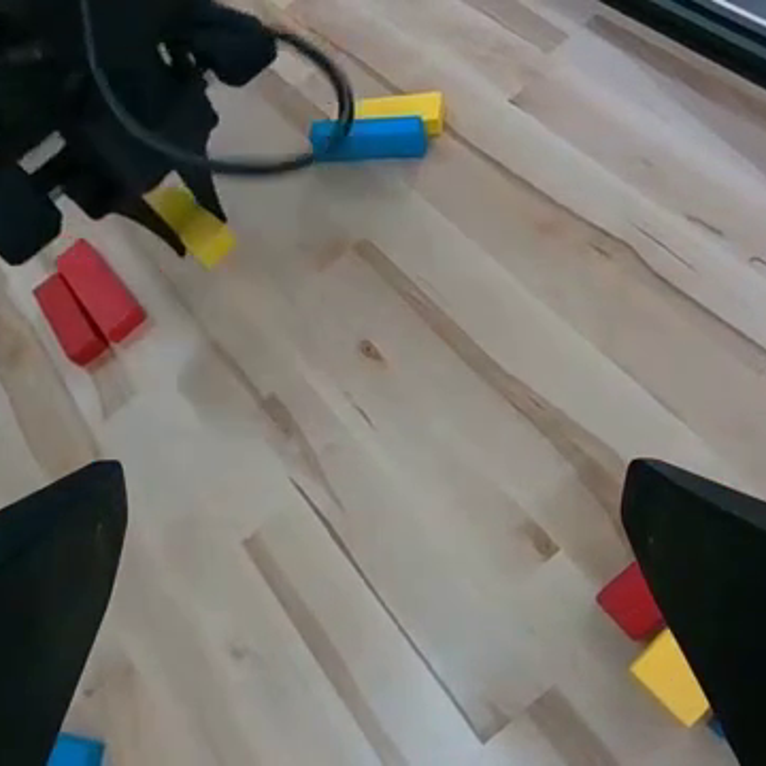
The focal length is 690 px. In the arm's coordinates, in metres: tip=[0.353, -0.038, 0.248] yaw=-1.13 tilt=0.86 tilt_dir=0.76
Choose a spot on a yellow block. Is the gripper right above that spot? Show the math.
Yellow block: pixel (667, 677)
Going straight down, the gripper lands at: (536, 637)
Error right in the picture ≈ 0.051 m
Error up in the picture ≈ -0.020 m
Picture right, in the arm's axes = (cos(yaw), sin(yaw)) = (cos(-1.13), sin(-1.13)) = (0.427, -0.904)
Picture up, in the arm's axes = (-sin(yaw), cos(yaw)) = (0.904, 0.427)
Move = error right × picture right + error up × picture up = 0.051 × (0.427, -0.904) + (-0.020) × (0.904, 0.427) = (0.004, -0.055) m
Target = tip + move = (0.353, -0.038) + (0.004, -0.055) = (0.357, -0.093) m
Distance to move = √(0.004² + (-0.055)²) = 0.055 m
Lined up (within 0.02 m)? 0.055 ≥ 0.02, so no
